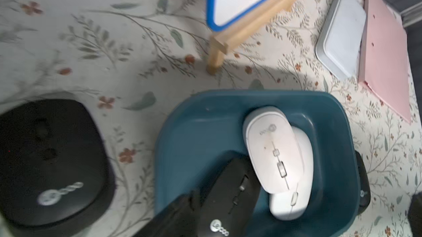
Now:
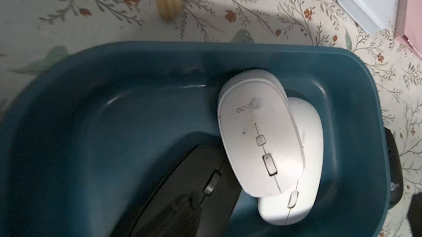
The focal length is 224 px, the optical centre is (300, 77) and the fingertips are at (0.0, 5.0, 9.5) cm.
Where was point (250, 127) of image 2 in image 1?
[268, 143]
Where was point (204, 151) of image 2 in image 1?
[237, 162]
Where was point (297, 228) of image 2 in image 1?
[296, 223]
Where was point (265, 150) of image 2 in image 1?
[279, 159]
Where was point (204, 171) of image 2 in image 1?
[238, 175]
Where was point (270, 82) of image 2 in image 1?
[280, 114]
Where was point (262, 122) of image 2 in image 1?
[276, 140]
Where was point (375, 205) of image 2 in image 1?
[349, 205]
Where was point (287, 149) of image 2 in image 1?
[293, 159]
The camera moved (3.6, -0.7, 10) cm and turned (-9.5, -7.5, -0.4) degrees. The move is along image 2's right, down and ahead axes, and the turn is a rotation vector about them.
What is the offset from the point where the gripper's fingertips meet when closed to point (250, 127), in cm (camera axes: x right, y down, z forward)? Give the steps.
Same point in image 1: (268, 143)
Lens distortion: small
Without the rotation = (268, 143) rotated by (9.5, 7.5, 0.4) degrees = (298, 104)
Parallax in x = 298 - 250 = 48 px
Pixels from centre = 298 - 300 = -2 px
Depth = (focal length * move right - pixels from centre * move ahead) / parallax = (224 * 3.6 - (-2) * 10) / 48 = (806.4 - (-20)) / 48 = 826.4 / 48 = 17.2 cm
Right of the camera: about -3.9 cm
Down from the camera: about 3.5 cm
From the fingertips = (right, down, depth) - fingertips = (-3.9, 3.5, 17.2) - (0.0, 5.0, 9.5) = (-3.9, -1.5, 7.7) cm
If I closed now, would that point be between the fingertips? no
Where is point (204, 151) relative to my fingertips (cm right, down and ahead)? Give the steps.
Same point in image 1: (237, 162)
Lens distortion: small
Without the rotation = (237, 162) rotated by (9.5, 7.5, 0.4) degrees = (269, 120)
Parallax in x = 269 - 204 = 65 px
Pixels from centre = 269 - 300 = -31 px
Depth = (focal length * move right - pixels from centre * move ahead) / parallax = (224 * 3.6 - (-31) * 10) / 65 = (806.4 - (-310)) / 65 = 1116.4 / 65 = 17.2 cm
Right of the camera: about -7.4 cm
Down from the camera: about 5.3 cm
From the fingertips = (right, down, depth) - fingertips = (-7.4, 5.3, 17.2) - (0.0, 5.0, 9.5) = (-7.4, 0.3, 7.7) cm
If I closed now, would that point be between the fingertips? no
